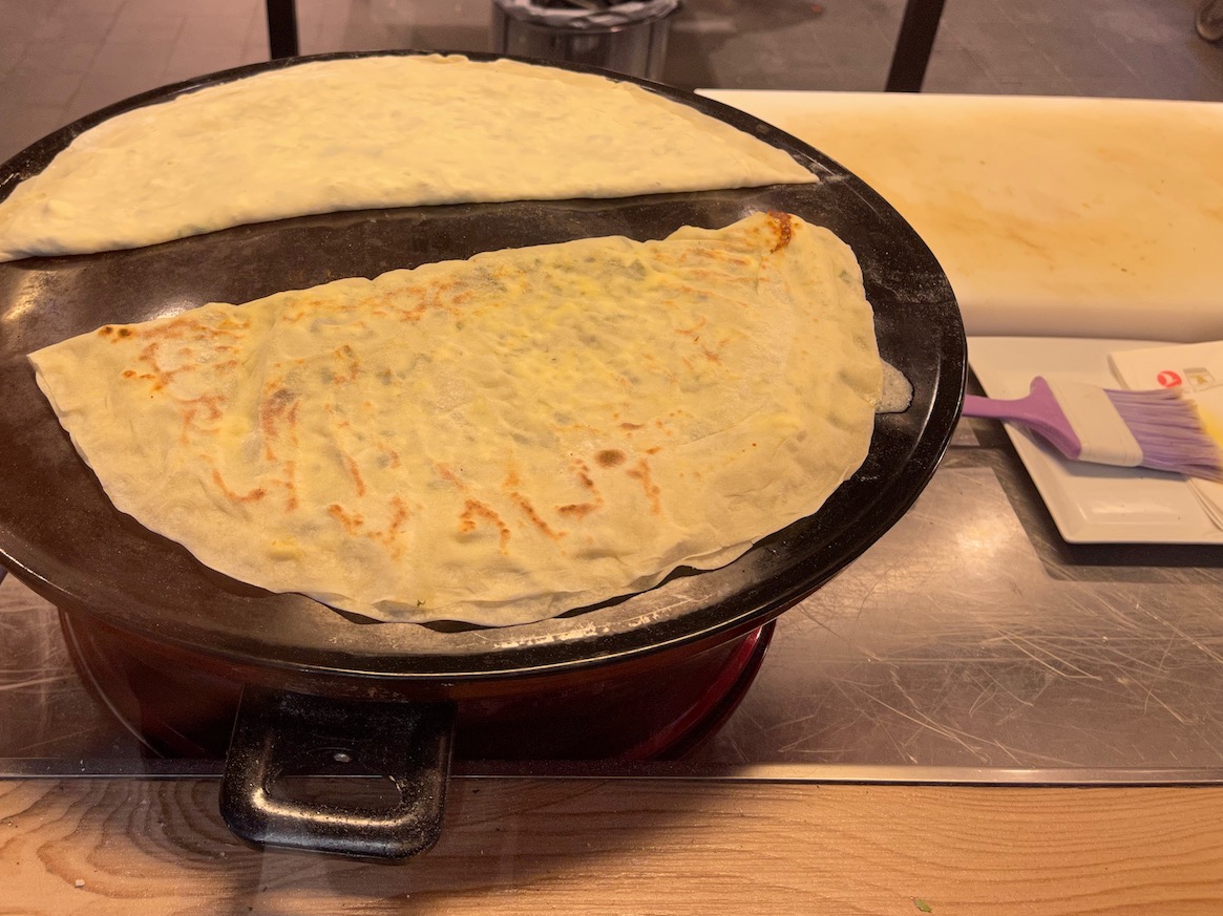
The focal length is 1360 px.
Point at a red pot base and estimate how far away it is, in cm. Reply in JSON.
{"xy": [488, 710], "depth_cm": 63.8}
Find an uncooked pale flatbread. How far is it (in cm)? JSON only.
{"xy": [363, 150], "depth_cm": 83.0}
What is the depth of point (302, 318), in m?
0.701
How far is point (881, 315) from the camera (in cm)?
71.3
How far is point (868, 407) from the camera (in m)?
0.655
